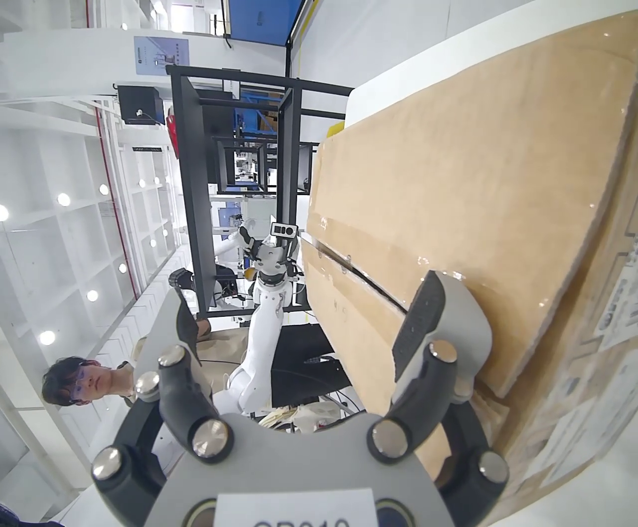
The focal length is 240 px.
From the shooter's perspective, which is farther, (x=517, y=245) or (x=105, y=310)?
(x=105, y=310)

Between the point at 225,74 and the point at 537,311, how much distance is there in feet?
2.71

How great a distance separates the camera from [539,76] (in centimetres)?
6.8

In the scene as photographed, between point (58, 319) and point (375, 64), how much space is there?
4.65m

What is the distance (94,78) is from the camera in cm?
266.5

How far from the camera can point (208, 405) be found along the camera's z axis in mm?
69

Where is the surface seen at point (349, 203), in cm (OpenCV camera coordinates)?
(3.1, -5.4, 19.8)

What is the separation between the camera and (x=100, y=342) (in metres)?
3.81

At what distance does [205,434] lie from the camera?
5.6cm

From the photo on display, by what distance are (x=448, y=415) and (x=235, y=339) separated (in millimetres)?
1018

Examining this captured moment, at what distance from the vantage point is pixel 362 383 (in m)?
0.20

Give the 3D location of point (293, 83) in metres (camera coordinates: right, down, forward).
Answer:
(-0.054, -0.550, 0.675)

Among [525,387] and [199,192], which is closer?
[525,387]

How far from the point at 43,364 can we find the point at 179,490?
4.52 metres

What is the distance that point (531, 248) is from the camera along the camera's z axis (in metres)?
0.07

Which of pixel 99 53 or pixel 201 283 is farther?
pixel 99 53

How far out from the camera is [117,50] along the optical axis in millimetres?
2632
